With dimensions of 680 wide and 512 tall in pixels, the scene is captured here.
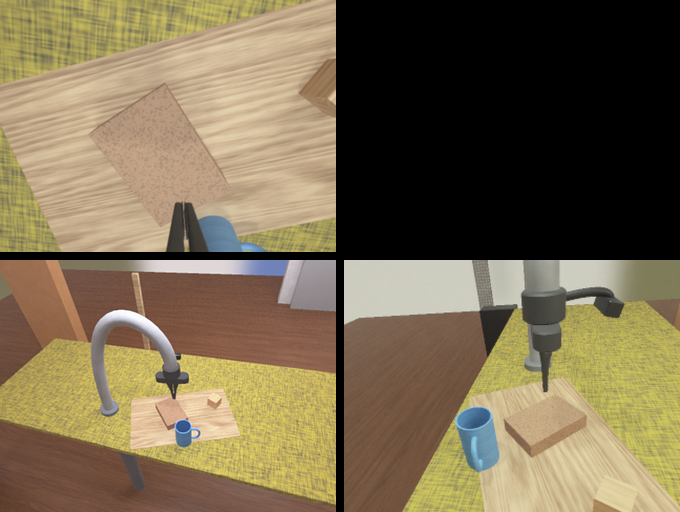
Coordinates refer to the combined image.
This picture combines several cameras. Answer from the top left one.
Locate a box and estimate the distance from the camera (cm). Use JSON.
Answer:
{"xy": [160, 154], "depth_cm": 23.3}

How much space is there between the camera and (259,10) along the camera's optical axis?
0.226 m

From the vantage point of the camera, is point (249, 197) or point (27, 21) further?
point (249, 197)

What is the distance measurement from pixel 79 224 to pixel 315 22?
1.314 ft

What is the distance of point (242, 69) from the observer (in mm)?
240

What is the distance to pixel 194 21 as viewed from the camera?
22.9 cm

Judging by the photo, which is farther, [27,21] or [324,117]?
[324,117]

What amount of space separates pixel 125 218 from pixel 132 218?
0.036ft

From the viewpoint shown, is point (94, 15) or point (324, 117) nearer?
point (94, 15)

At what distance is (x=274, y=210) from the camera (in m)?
0.292

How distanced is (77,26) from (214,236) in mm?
302

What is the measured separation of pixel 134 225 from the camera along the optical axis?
0.300 meters

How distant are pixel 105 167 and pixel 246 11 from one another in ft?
0.838

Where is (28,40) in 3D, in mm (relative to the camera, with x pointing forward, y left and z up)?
(235, 161, 99)

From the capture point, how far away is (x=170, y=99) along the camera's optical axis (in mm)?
216

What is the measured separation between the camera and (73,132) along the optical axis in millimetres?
262

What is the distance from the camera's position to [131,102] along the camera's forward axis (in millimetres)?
252

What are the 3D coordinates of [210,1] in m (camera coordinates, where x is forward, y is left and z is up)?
(0.224, -0.047, 0.137)
